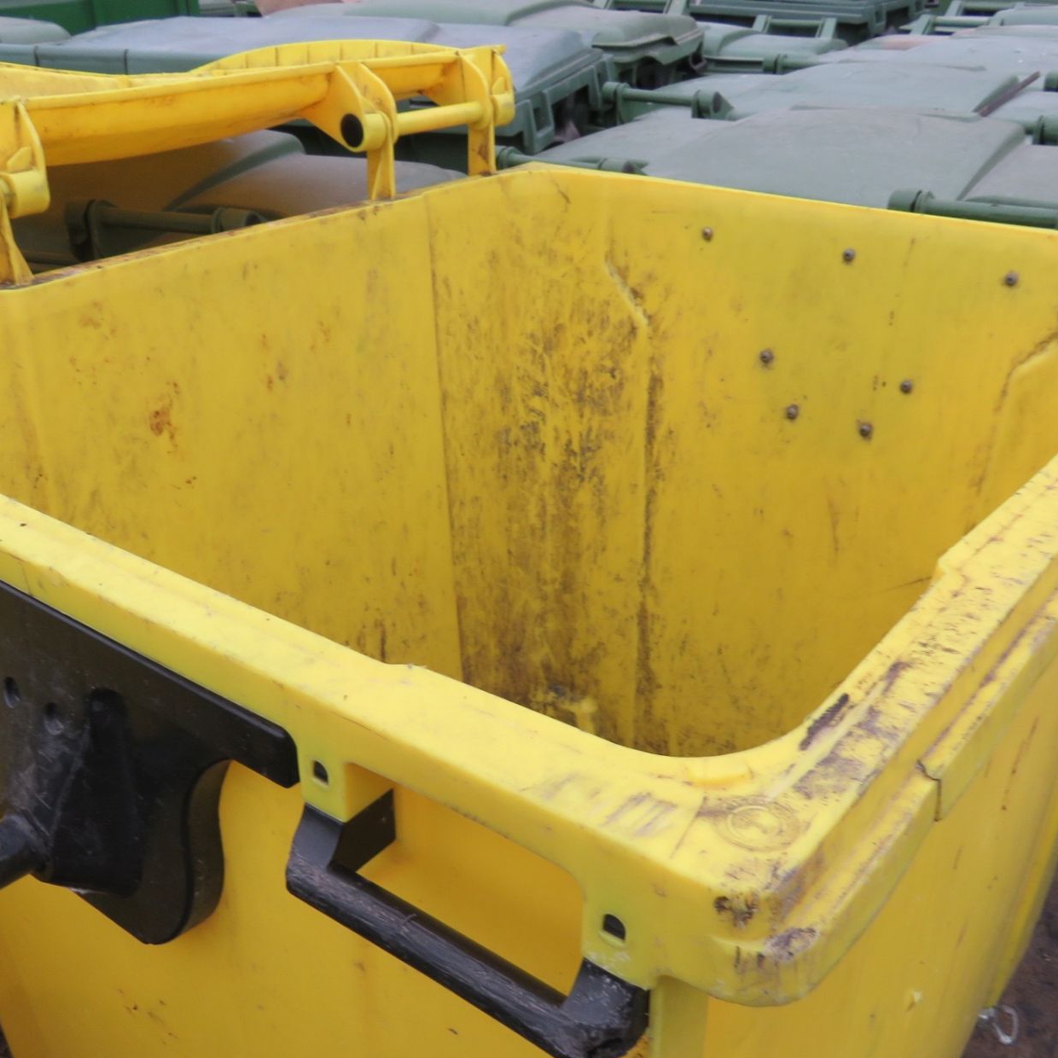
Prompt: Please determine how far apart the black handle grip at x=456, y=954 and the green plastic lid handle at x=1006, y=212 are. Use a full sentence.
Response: The actual distance between the black handle grip at x=456, y=954 and the green plastic lid handle at x=1006, y=212 is close to 5.0 feet.

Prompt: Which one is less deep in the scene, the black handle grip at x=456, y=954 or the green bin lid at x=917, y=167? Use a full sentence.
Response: In the comparison between the black handle grip at x=456, y=954 and the green bin lid at x=917, y=167, the closer to the camera is the black handle grip.

